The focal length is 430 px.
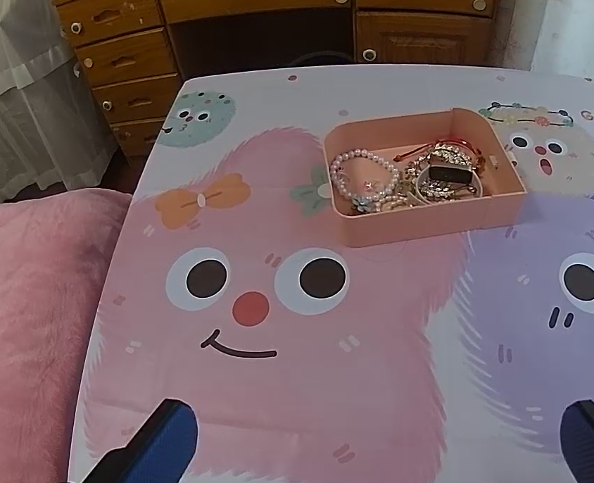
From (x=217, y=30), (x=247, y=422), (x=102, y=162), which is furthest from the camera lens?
(x=102, y=162)

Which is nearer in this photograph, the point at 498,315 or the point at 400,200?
the point at 498,315

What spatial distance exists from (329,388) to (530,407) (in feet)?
0.540

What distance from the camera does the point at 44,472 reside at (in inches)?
18.81

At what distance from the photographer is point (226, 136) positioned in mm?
531

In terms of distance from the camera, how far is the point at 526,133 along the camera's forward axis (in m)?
0.464

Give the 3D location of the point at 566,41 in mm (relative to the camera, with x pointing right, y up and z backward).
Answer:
(421, 343, -555)

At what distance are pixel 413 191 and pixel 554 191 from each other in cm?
15.9

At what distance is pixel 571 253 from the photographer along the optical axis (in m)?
0.362

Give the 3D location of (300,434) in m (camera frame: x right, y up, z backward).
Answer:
(-0.002, -0.149, -0.315)

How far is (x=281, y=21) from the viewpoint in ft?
3.901

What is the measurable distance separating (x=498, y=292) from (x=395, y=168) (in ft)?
0.562

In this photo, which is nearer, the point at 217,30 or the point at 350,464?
the point at 350,464

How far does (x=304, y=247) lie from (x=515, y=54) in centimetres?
69.2

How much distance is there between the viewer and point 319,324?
1.200ft

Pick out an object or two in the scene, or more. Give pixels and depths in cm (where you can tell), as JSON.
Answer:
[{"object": "pearl bracelet", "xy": [364, 177]}, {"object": "pink tray", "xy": [427, 226], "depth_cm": 38.5}, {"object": "red cord", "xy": [459, 143]}]

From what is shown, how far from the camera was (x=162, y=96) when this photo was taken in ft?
4.015

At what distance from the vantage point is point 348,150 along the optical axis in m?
0.466
